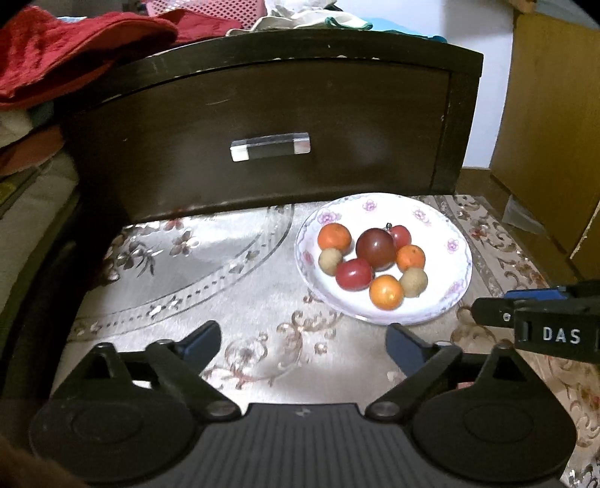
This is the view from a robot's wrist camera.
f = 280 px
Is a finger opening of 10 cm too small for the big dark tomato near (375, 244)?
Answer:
nope
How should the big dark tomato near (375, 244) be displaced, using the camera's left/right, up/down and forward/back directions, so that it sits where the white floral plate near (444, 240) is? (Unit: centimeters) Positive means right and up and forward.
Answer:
[+8.8, +0.7, +2.3]
